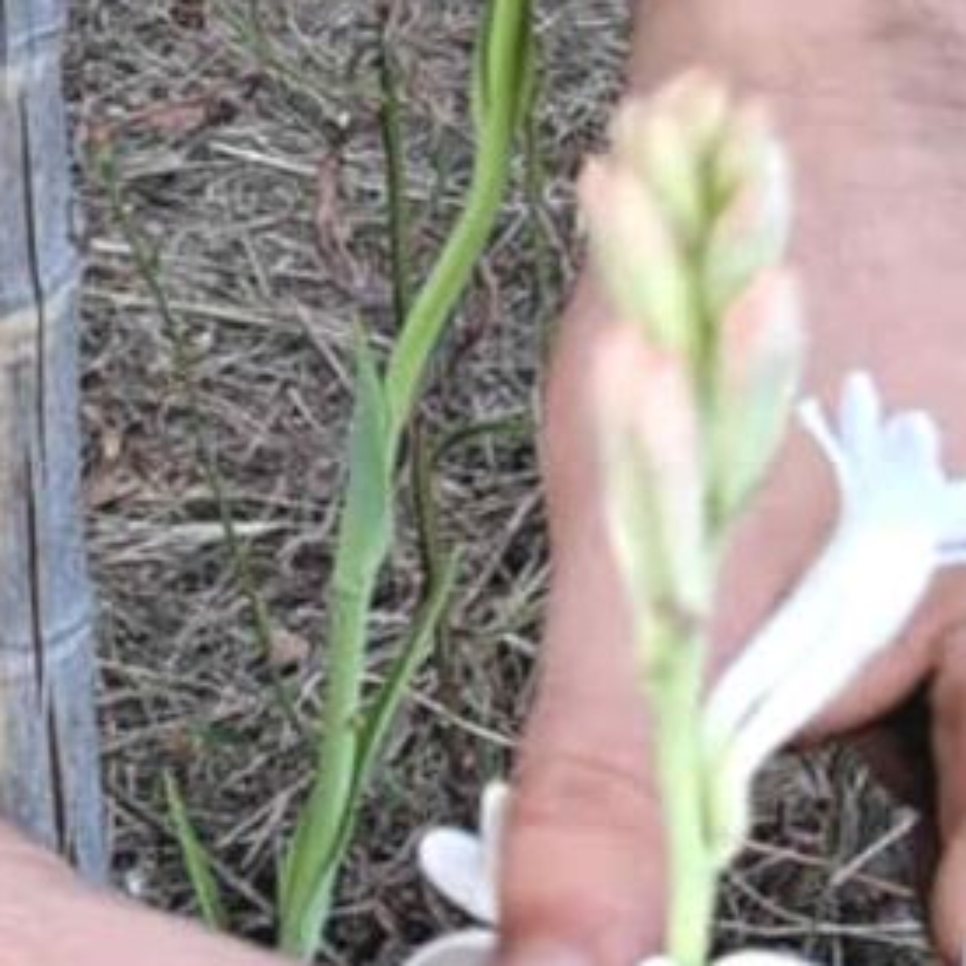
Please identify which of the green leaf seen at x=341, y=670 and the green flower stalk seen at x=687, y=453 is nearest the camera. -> the green flower stalk
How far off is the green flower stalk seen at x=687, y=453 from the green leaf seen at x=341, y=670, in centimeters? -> 18.8 centimeters
